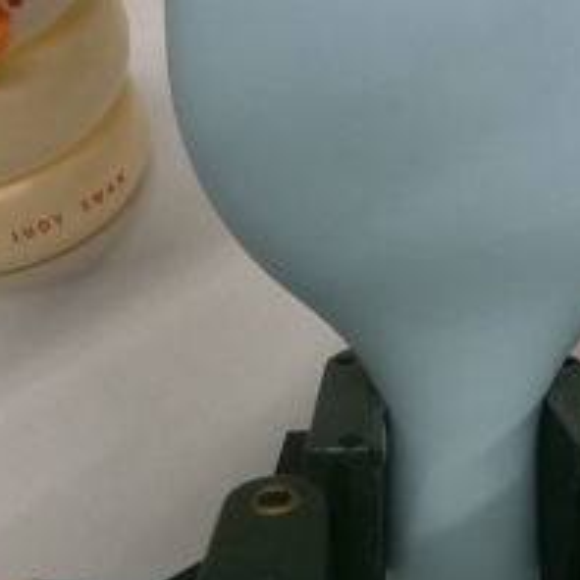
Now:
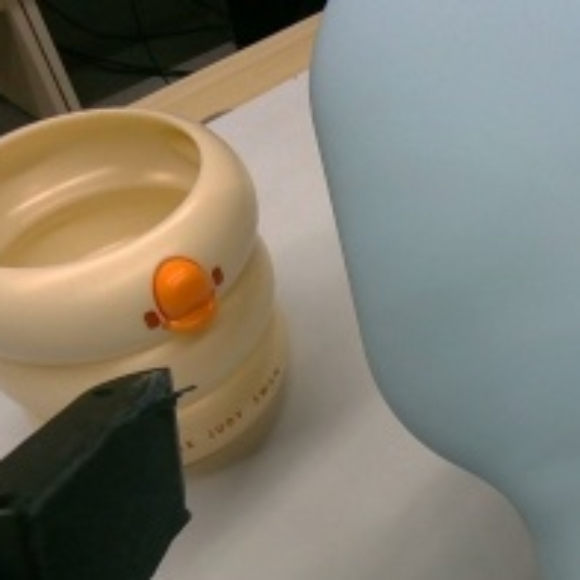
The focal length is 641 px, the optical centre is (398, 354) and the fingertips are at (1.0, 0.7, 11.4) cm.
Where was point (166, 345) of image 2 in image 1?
out of view
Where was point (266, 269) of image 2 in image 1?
[115, 24]
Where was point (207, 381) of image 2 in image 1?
[9, 156]
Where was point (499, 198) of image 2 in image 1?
out of view
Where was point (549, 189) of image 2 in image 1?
out of view
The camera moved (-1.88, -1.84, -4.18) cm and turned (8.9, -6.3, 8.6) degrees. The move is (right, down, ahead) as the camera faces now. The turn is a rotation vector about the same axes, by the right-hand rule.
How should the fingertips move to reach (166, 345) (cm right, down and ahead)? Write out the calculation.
Same point in image 1: out of view, so can't triangulate
Depth ≈ 19.3 cm
Right of the camera = (x − centre x) × depth ÷ focal length = (166 − 398) × 19.3 ÷ 641 = -7.0 cm
Down from the camera = (y − centre y) × depth ÷ focal length = (345 − 354) × 19.3 ÷ 641 = -0.3 cm
From the fingertips = (right, down, depth) − fingertips = (-7.0, -0.3, 19.3) − (1.0, 0.7, 11.4) = (-8.0, -1.0, 7.9) cm
Between the fingers? no
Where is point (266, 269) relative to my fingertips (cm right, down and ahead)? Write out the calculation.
Same point in image 1: (115, 24)
Lens distortion: small
With the camera's turn undone = (115, 24) rotated by (-8.9, 6.3, -8.6) degrees = (175, 188)
Parallax in x = 175 − 266 = -91 px
Pixels from centre = 175 − 398 = -223 px
Depth = (focal length × move right − pixels from centre × move ahead) ÷ parallax = (641 × (-1.88) − (-223) × (-4.18)) ÷ (-91) = (-1205.08 − 932.14) ÷ (-91) = -2137.22 ÷ (-91) = 23.5 cm
Right of the camera = (x − centre x) × depth ÷ focal length = (266 − 398) × 23.5 ÷ 641 = -4.8 cm
Down from the camera = (y − centre y) × depth ÷ focal length = (269 − 354) × 23.5 ÷ 641 = -3.1 cm
From the fingertips = (right, down, depth) − fingertips = (-4.8, -3.1, 23.5) − (1.0, 0.7, 11.4) = (-5.8, -3.8, 12.1) cm
Between the fingers? no
